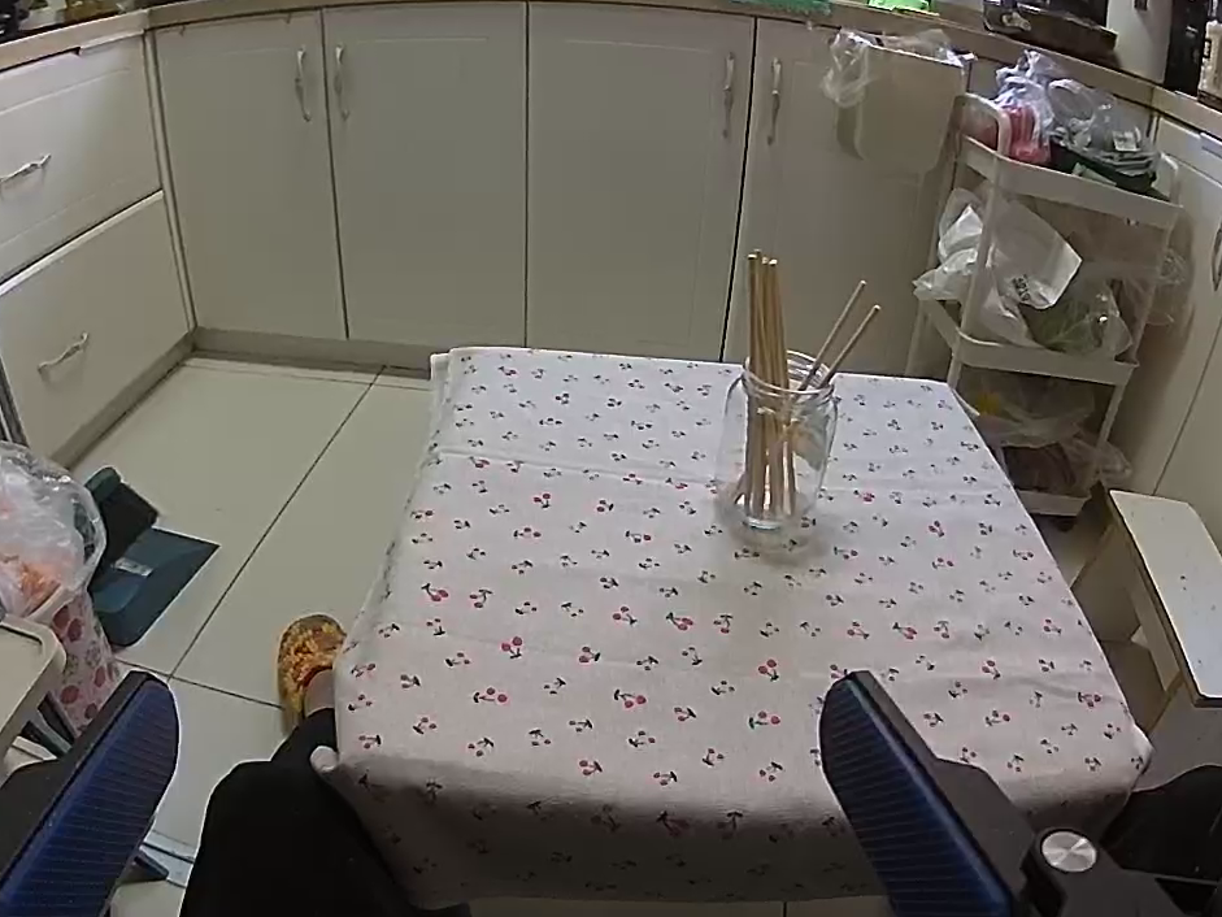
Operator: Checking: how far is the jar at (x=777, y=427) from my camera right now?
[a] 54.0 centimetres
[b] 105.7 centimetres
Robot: [a]
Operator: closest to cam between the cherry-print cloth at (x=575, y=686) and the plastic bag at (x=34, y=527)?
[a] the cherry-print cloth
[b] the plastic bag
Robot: [a]
